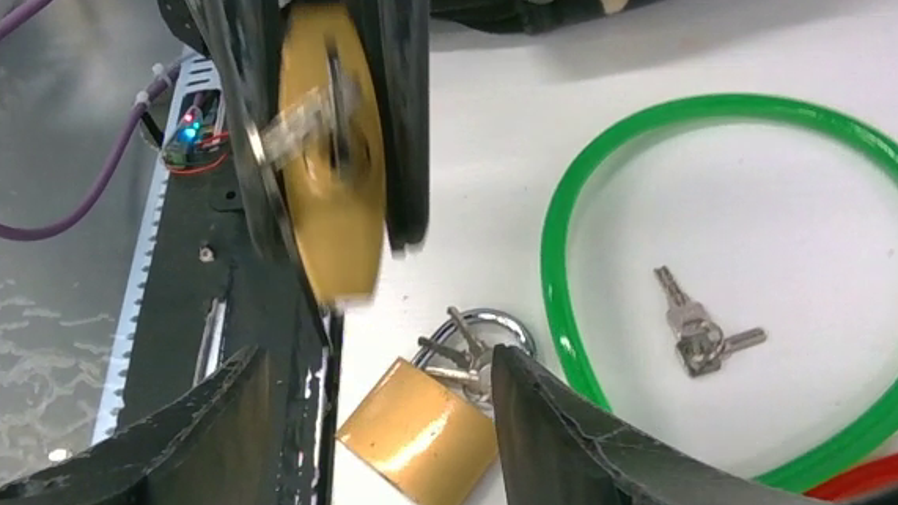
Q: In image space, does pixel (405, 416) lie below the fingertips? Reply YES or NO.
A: YES
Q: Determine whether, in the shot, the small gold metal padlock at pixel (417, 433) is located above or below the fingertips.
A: below
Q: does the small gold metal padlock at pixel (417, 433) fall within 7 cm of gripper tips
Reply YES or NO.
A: NO
